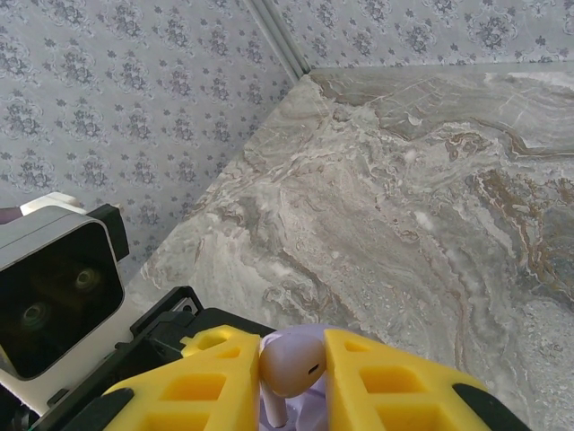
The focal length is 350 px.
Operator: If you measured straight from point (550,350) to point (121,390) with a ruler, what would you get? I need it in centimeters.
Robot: 33.4 centimeters
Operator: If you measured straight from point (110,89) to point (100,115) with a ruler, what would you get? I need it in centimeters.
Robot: 4.9 centimeters
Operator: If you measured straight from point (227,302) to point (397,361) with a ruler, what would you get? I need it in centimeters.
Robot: 44.8 centimeters
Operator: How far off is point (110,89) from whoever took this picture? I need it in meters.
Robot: 0.600 meters
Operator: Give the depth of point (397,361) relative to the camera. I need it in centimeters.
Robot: 7.2 centimeters
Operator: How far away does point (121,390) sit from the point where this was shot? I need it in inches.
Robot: 2.5 inches
